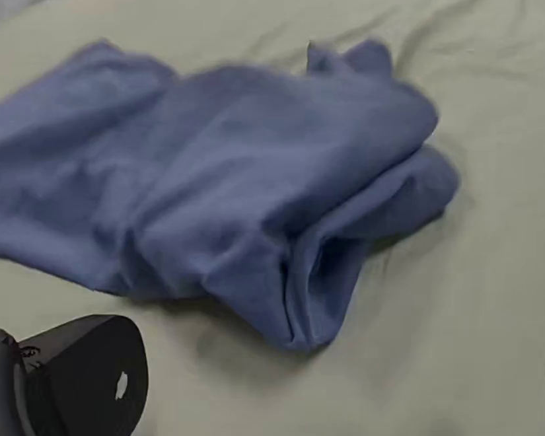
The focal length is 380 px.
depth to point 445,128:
10.1 inches
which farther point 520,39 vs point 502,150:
point 520,39
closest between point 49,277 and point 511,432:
point 511,432
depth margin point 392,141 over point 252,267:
1.2 inches
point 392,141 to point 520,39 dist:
13.0 inches
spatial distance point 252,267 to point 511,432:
5.1 inches
